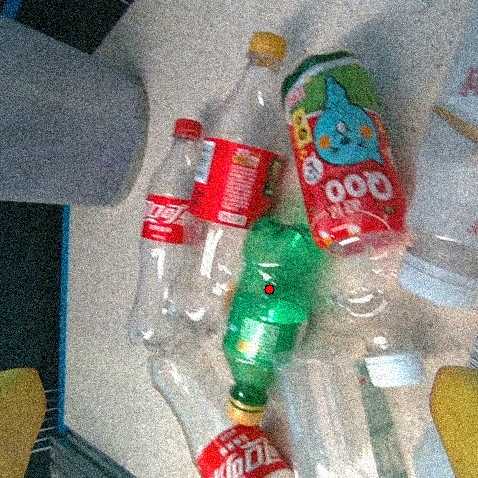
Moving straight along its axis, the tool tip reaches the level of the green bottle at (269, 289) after 165 mm.
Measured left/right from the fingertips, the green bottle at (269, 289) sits 25 mm to the right.
